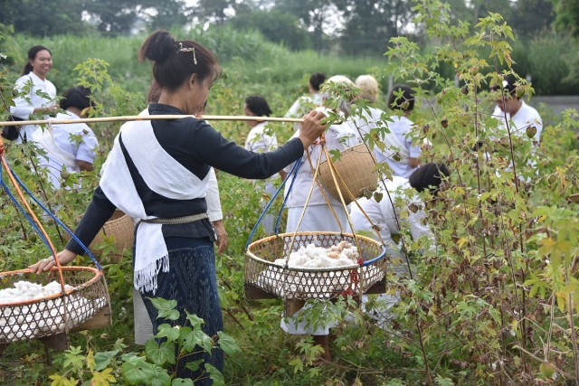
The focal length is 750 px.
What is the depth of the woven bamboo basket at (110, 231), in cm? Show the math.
Endpoints: (127, 215), (96, 256)
Actual span ≈ 26.3 cm
Span in the image = sqrt((127 - 96)^2 + (256 - 215)^2) = 51 px
Depth = focal length * actual span / span in the image = 750 * 26.3 / 51 = 386.8 cm
